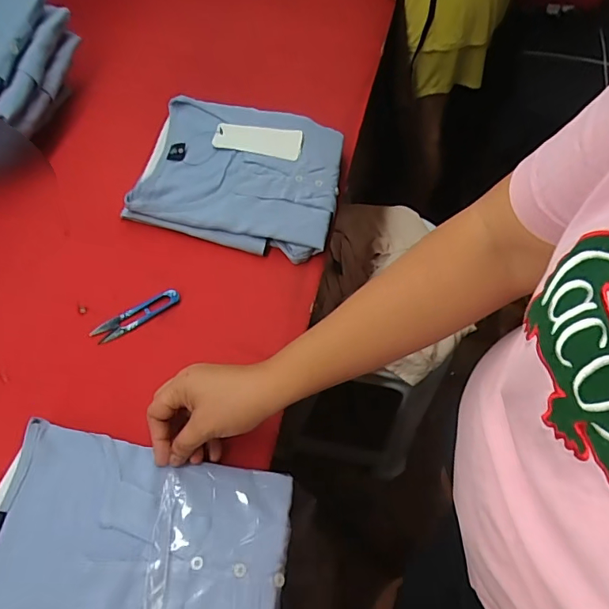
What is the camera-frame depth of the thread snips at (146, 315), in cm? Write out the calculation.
Opposite edges: (92, 337), (177, 291)
True size across the line of sight: about 11.3 cm
Size in pixels = sqrt((177 - 92)^2 + (337 - 291)^2) = 97 px
Focal length: about 470 px
Depth = focal length * true size / size in pixels = 470 * 11.3 / 97 = 54.8 cm
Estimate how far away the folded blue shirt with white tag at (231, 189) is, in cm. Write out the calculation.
Opposite edges: (150, 155), (336, 206)
True size across the line of sight: about 26.3 cm
Size in pixels = sqrt((336 - 150)^2 + (206 - 155)^2) = 193 px
Depth = focal length * true size / size in pixels = 470 * 26.3 / 193 = 64.0 cm
